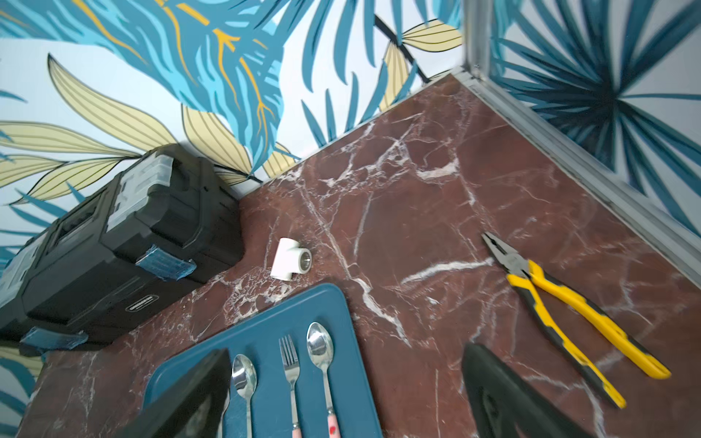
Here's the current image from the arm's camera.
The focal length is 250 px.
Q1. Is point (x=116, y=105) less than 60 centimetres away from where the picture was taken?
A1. Yes

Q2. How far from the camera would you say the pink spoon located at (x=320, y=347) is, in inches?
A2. 12.7

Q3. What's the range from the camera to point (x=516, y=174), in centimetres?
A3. 34.8

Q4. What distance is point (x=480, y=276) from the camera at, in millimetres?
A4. 307

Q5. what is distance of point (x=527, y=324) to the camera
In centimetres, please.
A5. 26.8

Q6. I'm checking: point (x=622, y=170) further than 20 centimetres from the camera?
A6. Yes

